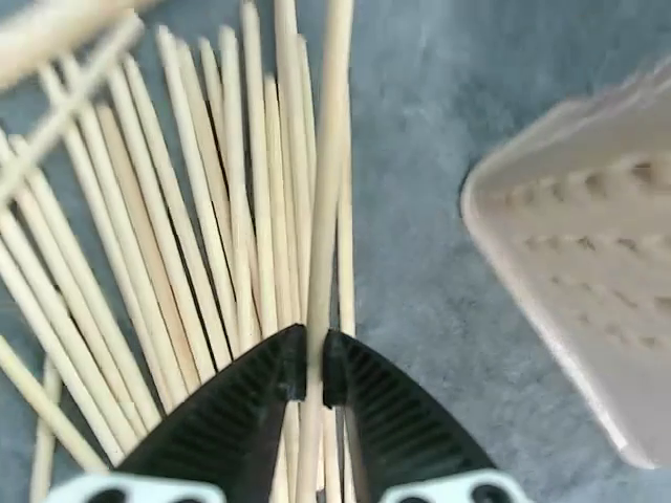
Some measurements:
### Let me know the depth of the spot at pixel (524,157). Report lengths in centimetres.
15.1 centimetres

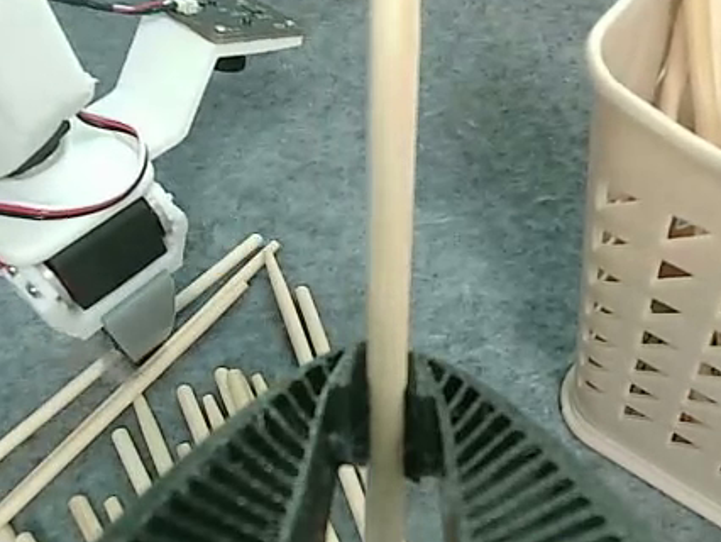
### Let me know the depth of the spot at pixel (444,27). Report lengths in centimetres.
39.6 centimetres

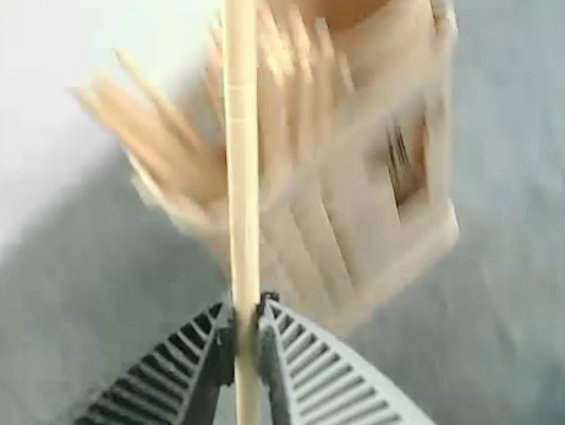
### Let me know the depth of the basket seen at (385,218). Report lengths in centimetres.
29.7 centimetres

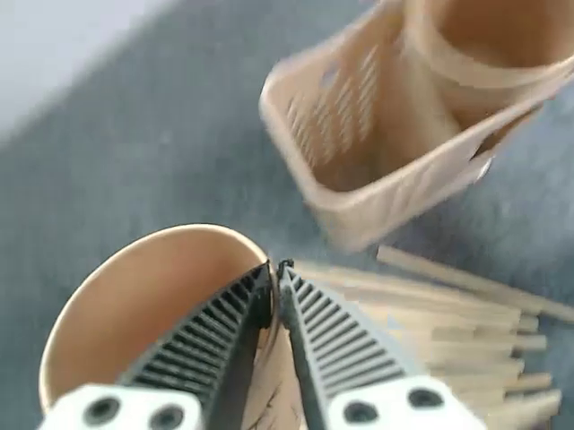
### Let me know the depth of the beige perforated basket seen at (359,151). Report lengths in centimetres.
33.2 centimetres

